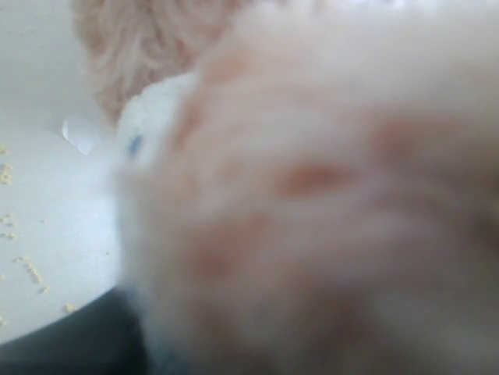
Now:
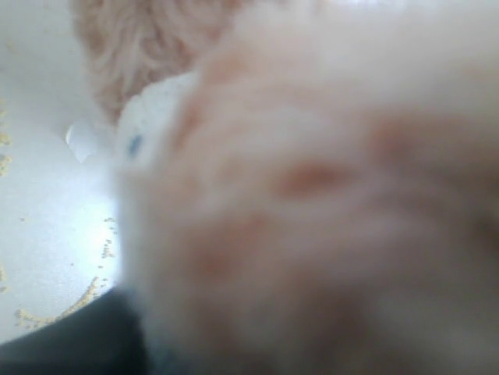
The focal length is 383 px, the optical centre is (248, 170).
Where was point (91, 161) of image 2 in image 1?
[97, 151]
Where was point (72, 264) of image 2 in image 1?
[107, 254]
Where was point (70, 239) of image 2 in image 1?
[98, 231]
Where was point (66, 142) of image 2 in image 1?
[65, 138]
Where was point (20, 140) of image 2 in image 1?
[16, 145]
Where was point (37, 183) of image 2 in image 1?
[46, 184]
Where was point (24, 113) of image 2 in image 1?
[12, 119]
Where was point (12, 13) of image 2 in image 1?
out of view
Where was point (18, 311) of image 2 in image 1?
[64, 308]
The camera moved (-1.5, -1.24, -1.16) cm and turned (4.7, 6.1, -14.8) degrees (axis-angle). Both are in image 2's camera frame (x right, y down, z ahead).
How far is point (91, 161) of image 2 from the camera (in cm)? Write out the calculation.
Match in image 1: (97, 151)
Lens distortion: small
Without the rotation = (97, 151) rotated by (-4.7, -6.1, 14.8) degrees = (55, 137)
Shift in x = 55 − 91 = -36 px
Pixels from centre = 55 − 248 = -193 px
Depth = (focal length × move right − pixels from centre × move ahead) / shift = (383 × (-1.5) − (-193) × (-1.16)) / (-36) = (-574.5 − 223.88) / (-36) = -798.38 / (-36) = 22.2 cm
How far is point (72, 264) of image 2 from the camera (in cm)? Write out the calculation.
Match in image 1: (107, 254)
Lens distortion: small
Without the rotation = (107, 254) rotated by (-4.7, -6.1, 14.8) degrees = (33, 245)
Shift in x = 33 − 72 = -39 px
Pixels from centre = 33 − 248 = -215 px
Depth = (focal length × move right − pixels from centre × move ahead) / shift = (383 × (-1.5) − (-215) × (-1.16)) / (-39) = (-574.5 − 249.4) / (-39) = -823.9 / (-39) = 21.1 cm
